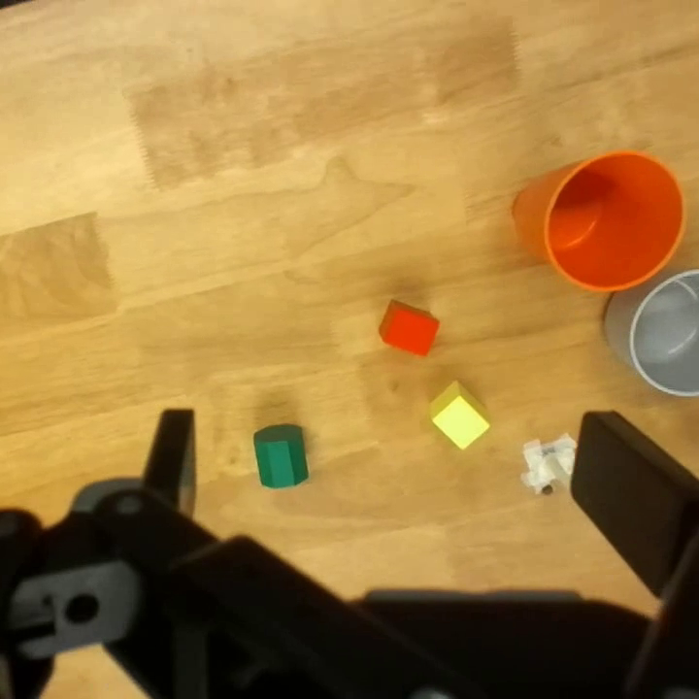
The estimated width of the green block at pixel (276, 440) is 36 mm.
